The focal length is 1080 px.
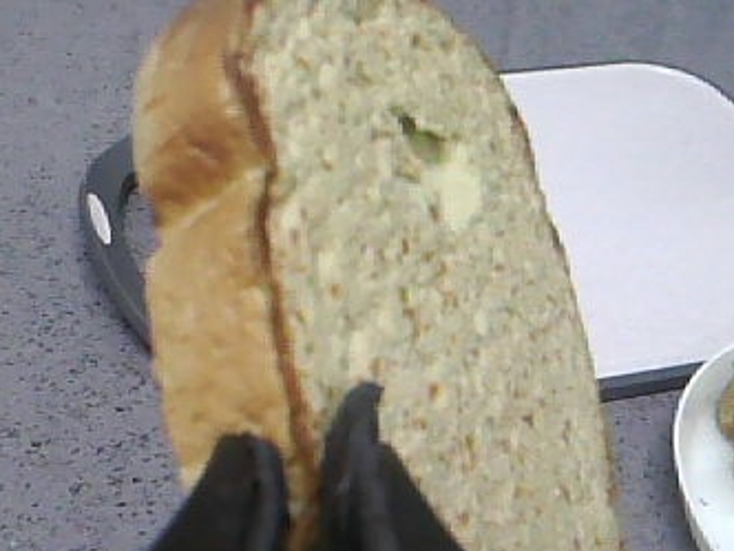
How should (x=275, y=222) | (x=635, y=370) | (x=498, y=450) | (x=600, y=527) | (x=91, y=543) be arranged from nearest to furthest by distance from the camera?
1. (x=275, y=222)
2. (x=498, y=450)
3. (x=600, y=527)
4. (x=91, y=543)
5. (x=635, y=370)

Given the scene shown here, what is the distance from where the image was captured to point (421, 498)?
0.345 ft

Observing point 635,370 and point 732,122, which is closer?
point 635,370

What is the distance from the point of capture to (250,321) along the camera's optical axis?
0.388ft

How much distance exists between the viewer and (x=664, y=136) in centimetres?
56.9

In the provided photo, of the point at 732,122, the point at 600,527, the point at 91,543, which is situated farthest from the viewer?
the point at 732,122

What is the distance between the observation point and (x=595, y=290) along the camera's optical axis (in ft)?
1.49

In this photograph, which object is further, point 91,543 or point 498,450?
point 91,543

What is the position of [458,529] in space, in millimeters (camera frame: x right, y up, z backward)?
(12, -33, -140)

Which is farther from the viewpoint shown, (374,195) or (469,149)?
(469,149)

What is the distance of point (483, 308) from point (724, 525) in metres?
0.24

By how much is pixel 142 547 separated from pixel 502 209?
0.725ft

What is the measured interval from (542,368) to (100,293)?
292 millimetres

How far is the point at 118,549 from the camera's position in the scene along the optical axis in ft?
1.10

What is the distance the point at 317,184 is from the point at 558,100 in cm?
47.9

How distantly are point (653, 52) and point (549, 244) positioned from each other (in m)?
0.52

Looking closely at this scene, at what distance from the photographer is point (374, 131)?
0.471ft

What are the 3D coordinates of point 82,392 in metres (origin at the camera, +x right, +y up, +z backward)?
(-0.102, -0.042, -0.386)

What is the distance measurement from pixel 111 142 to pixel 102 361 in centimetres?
15.7

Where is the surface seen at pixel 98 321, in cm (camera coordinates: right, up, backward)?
(-10.5, -1.8, -41.8)

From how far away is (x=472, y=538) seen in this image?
0.14m

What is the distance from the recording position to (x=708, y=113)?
592 mm

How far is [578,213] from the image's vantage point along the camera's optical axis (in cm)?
50.2
